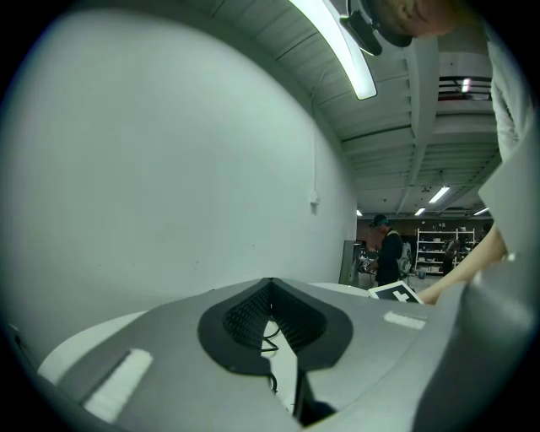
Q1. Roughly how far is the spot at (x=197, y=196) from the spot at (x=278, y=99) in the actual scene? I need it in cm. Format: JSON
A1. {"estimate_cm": 88.9}

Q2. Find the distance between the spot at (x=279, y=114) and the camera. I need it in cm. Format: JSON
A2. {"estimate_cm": 73.7}

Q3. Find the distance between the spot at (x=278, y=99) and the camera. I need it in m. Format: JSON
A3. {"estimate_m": 0.732}

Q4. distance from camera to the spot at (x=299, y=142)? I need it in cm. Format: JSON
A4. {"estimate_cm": 88.0}

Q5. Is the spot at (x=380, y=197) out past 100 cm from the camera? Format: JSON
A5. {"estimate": true}

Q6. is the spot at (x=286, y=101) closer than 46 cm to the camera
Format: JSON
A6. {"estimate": false}

